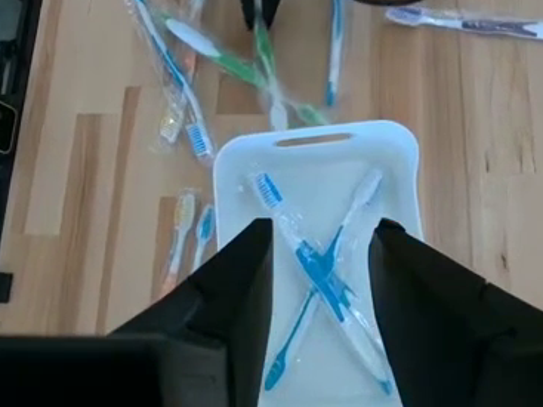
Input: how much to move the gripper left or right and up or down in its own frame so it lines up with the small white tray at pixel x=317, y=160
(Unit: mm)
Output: right by 21 mm; down by 79 mm
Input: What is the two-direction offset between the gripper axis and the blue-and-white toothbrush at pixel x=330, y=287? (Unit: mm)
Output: right by 30 mm; down by 164 mm
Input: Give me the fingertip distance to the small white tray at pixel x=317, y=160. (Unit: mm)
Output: 271 mm
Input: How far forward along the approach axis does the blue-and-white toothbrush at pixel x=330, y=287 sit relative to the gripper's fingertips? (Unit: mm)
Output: 210 mm
